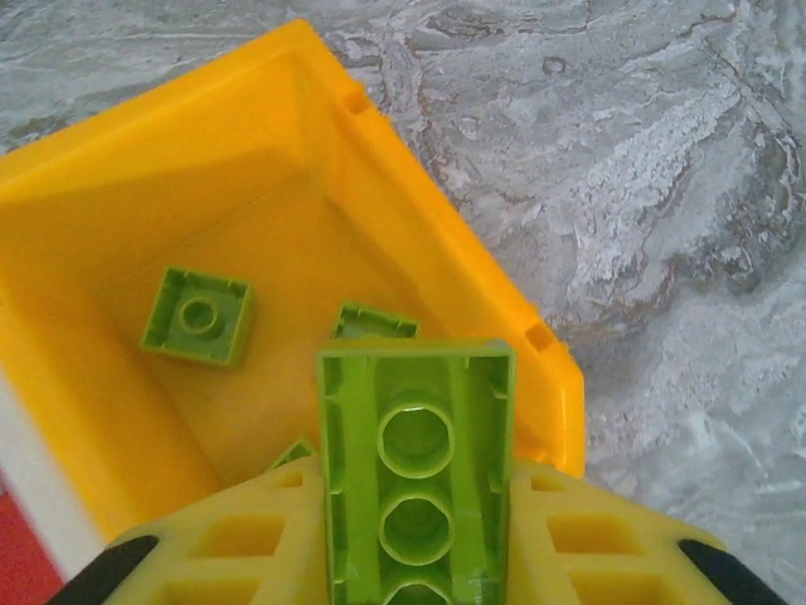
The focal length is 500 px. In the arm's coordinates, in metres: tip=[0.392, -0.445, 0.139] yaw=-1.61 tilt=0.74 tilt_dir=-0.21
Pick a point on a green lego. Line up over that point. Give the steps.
Green lego: at (416, 427)
Spot straight below the gripper: (416, 489)
Gap right in the image: about -0.002 m
Gap up in the image: about 0.011 m
Image right, in the arm's axes = (cos(yaw), sin(yaw)) = (cos(-1.61), sin(-1.61)) = (-0.039, -0.999)
Image up, in the arm's axes = (-sin(yaw), cos(yaw)) = (0.999, -0.039)
Move = gap right * image right + gap up * image up = -0.002 * (-0.039, -0.999) + 0.011 * (0.999, -0.039) = (0.011, 0.002) m
Goal = tip + move = (0.392, -0.445) + (0.011, 0.002) = (0.403, -0.443) m
Length of the move = sqrt(0.011^2 + 0.002^2) = 0.011 m
Lined up already (within 0.02 m)? 0.011 < 0.02, so yes
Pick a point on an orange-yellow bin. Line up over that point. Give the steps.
Orange-yellow bin: at (422, 240)
Spot straight below the gripper: (416, 489)
Gap right in the image: about 0.009 m
Gap up in the image: about 0.069 m
Image right, in the arm's axes = (cos(yaw), sin(yaw)) = (cos(-1.61), sin(-1.61)) = (-0.039, -0.999)
Image up, in the arm's axes = (-sin(yaw), cos(yaw)) = (0.999, -0.039)
Move = gap right * image right + gap up * image up = 0.009 * (-0.039, -0.999) + 0.069 * (0.999, -0.039) = (0.069, -0.012) m
Goal = tip + move = (0.392, -0.445) + (0.069, -0.012) = (0.461, -0.457) m
Length of the move = sqrt(0.069^2 + (-0.012)^2) = 0.070 m
Lined up already (within 0.02 m)? 0.070 >= 0.02, so no
